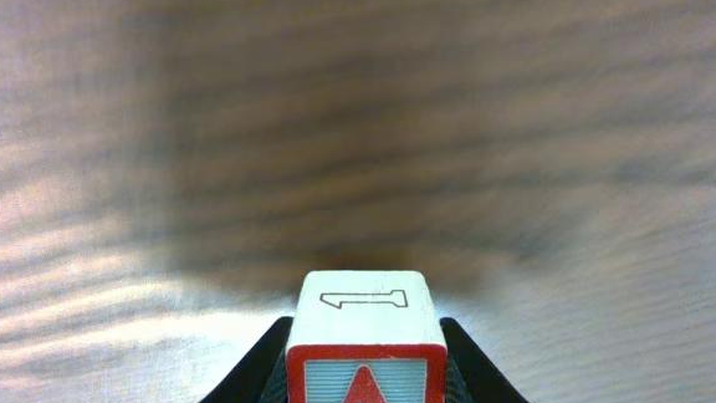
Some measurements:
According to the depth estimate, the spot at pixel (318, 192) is 104 mm from the camera.
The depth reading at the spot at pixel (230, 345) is 114 mm.
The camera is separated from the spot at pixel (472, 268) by 110 mm.
